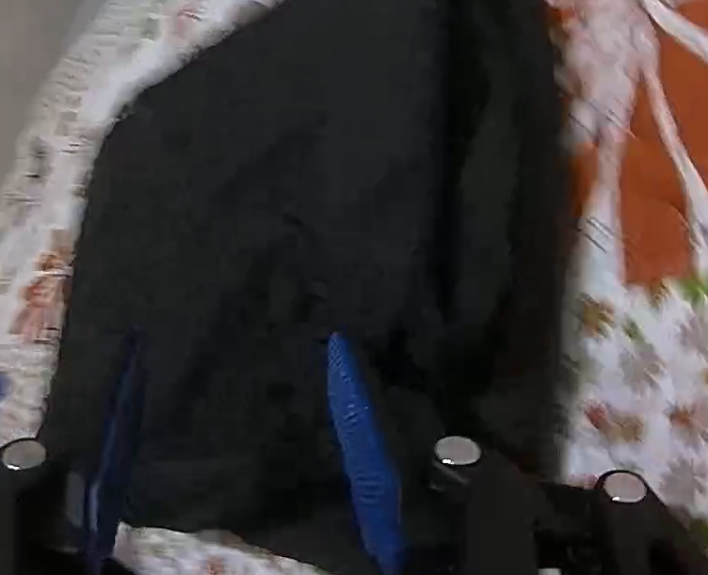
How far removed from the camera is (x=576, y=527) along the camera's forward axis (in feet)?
0.25

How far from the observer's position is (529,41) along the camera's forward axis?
0.18 m

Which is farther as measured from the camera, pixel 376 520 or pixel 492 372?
pixel 492 372

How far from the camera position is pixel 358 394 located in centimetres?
10.1

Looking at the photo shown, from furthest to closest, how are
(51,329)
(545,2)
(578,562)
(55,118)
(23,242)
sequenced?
(55,118) → (23,242) → (51,329) → (545,2) → (578,562)

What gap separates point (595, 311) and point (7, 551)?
16.1cm

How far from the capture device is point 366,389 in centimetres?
10.2

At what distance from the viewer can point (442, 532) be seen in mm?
73

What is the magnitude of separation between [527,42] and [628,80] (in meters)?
0.04

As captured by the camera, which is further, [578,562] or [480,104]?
[480,104]

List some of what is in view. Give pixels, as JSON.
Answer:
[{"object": "pants", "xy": [312, 156]}]

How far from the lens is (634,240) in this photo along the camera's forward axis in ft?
0.53

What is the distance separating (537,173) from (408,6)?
66mm

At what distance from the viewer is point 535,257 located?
16.5 cm

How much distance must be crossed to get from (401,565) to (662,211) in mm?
133

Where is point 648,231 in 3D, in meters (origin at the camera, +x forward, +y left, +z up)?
(0.159, -0.090, 0.013)

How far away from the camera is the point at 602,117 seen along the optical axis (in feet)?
0.58

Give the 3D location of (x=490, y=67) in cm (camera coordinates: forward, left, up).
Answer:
(16.7, -4.5, 6.6)
